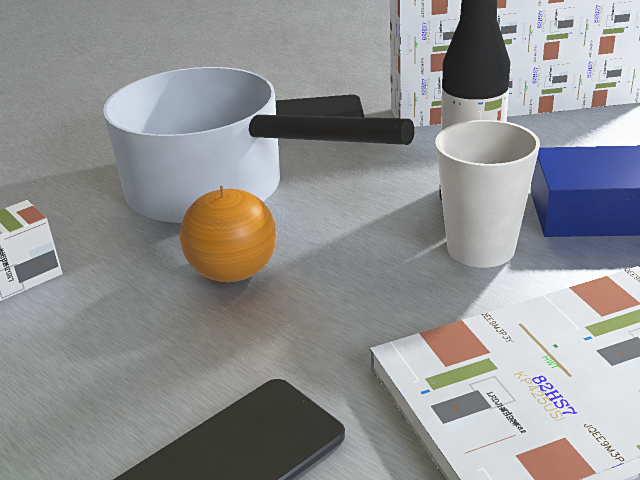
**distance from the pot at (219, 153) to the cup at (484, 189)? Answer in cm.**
25.4 centimetres

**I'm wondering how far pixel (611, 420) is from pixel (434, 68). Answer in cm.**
49.7 centimetres

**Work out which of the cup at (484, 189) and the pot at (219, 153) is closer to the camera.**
the cup

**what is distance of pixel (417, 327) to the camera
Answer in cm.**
64.0 centimetres

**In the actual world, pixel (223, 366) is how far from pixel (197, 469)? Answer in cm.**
10.7 centimetres

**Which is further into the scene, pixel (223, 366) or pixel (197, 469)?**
pixel (223, 366)

